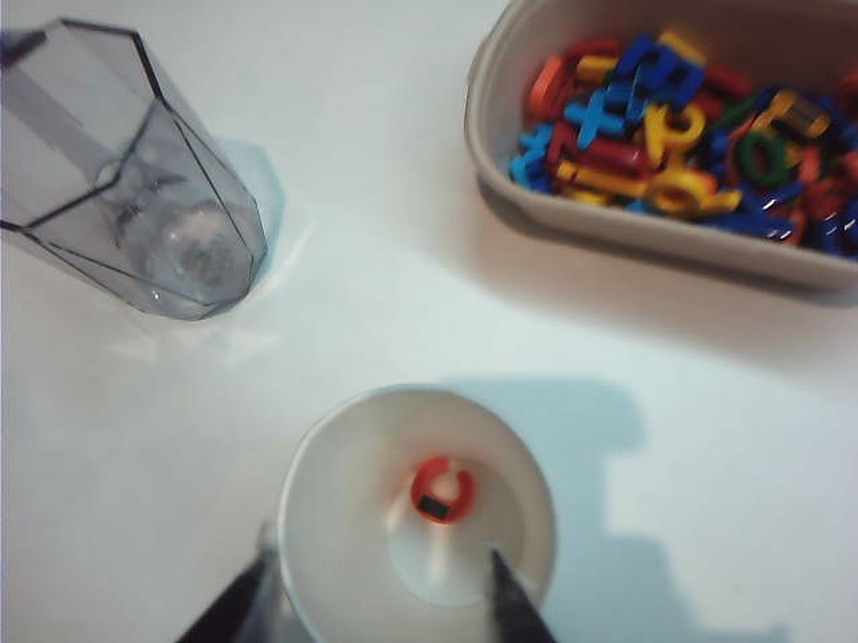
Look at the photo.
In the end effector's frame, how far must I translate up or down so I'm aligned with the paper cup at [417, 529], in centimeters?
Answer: You'd move 10.8 centimeters down.
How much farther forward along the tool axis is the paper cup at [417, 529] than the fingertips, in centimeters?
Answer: Looks like 9.4 centimeters.
